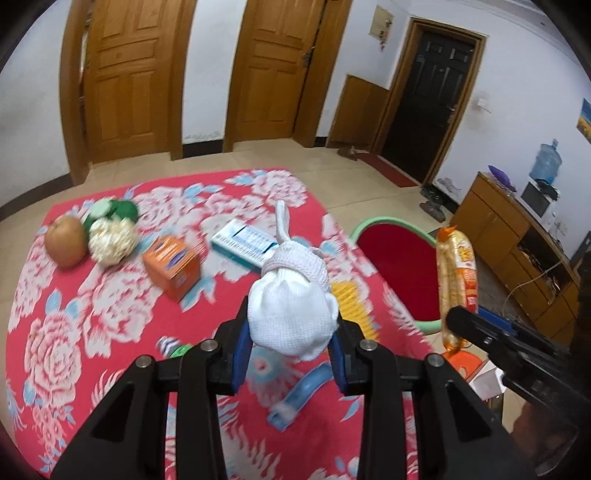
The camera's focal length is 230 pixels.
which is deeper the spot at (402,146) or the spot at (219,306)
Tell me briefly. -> I think the spot at (402,146).
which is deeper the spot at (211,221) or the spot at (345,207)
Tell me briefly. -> I think the spot at (345,207).
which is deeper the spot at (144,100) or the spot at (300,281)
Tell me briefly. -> I think the spot at (144,100).
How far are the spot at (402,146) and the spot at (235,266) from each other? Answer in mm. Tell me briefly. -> approx 2840 mm
